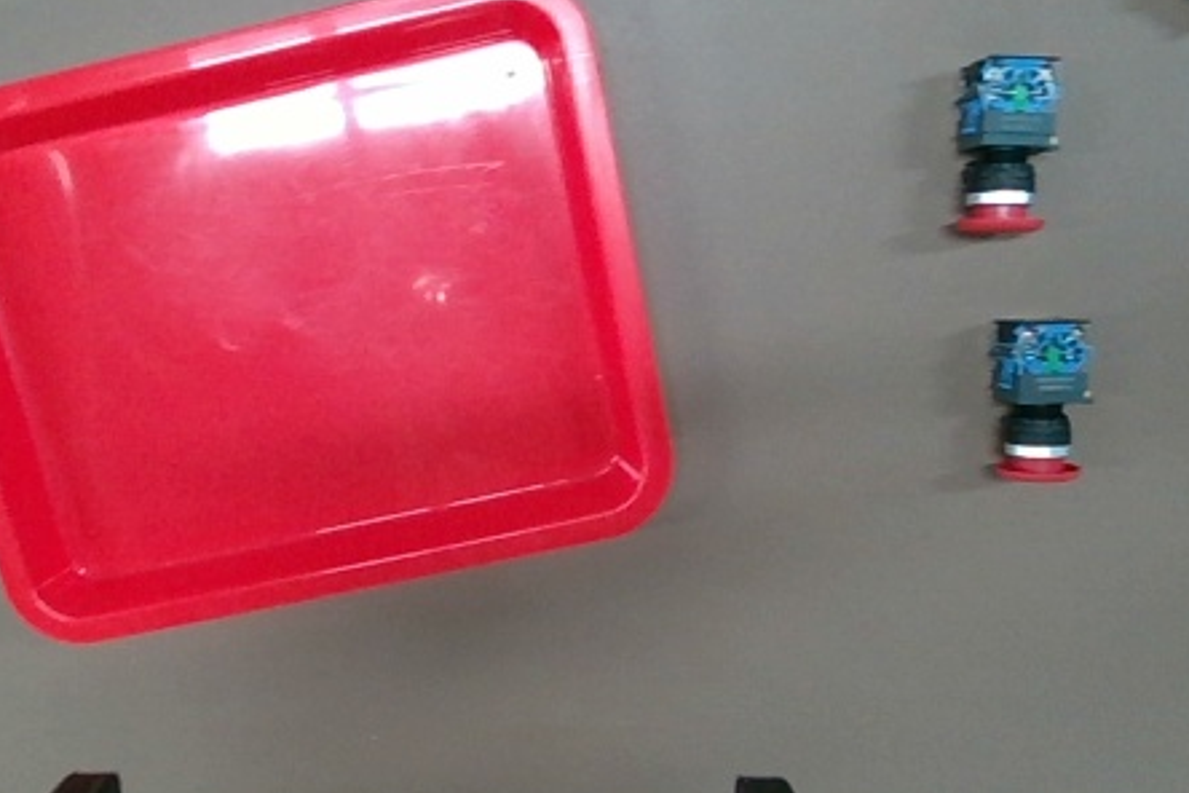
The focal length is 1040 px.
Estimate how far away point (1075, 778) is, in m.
0.55
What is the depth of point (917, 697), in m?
0.54
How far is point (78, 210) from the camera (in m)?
0.50
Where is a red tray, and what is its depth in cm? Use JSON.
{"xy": [282, 317], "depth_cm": 50.5}
